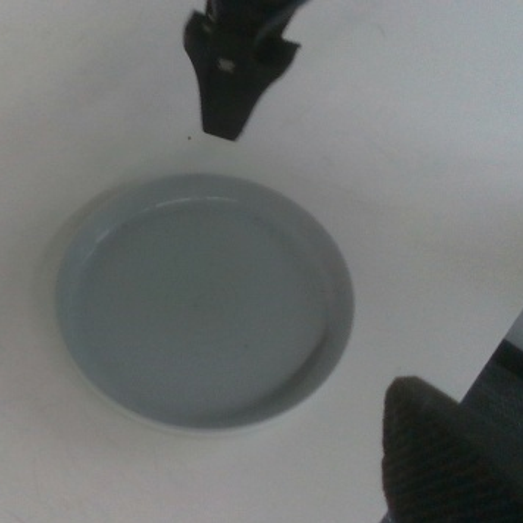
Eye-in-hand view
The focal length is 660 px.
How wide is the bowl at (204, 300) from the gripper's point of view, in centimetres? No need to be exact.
19 centimetres
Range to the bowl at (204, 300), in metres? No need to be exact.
0.44 metres
